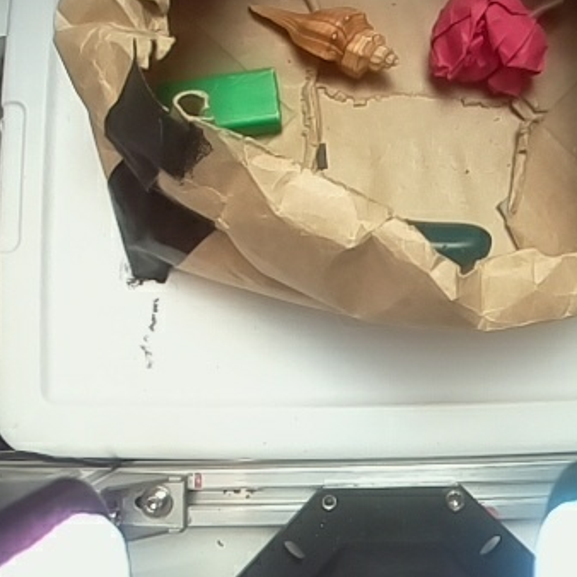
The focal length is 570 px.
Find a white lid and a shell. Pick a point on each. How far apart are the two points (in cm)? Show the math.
White lid: pixel (395, 383), depth ≈ 29.3 cm
Shell: pixel (326, 36), depth ≈ 27.6 cm
Offset in the image plane ≈ 17.8 cm
Depth offset = 29.3 - 27.6 = 1.7 cm
Distance = √(offset in the image plane² + depth offset²) = √(17.8² + 1.7²) = 17.9 cm
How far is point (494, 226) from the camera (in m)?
0.288
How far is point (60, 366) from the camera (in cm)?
30.1
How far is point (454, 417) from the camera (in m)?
0.291
